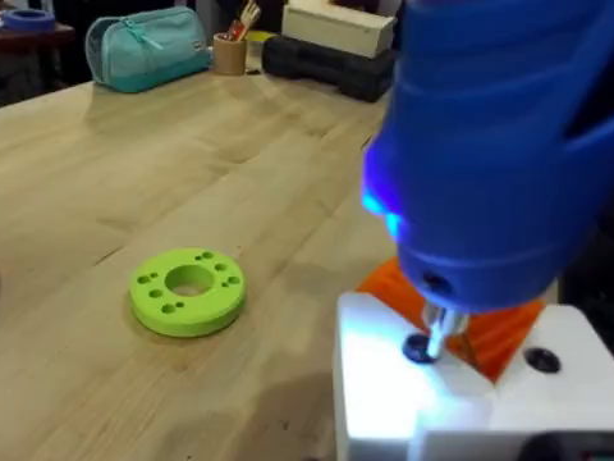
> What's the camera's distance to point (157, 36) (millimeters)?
roughly 711 millimeters
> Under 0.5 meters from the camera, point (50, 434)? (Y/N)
Y
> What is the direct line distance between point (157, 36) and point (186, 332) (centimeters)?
roughly 54.1 centimeters
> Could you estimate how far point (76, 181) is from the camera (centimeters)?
roughly 48.8 centimeters
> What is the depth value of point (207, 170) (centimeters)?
roughly 54.3 centimeters
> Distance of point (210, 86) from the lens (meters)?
roughly 0.760 meters
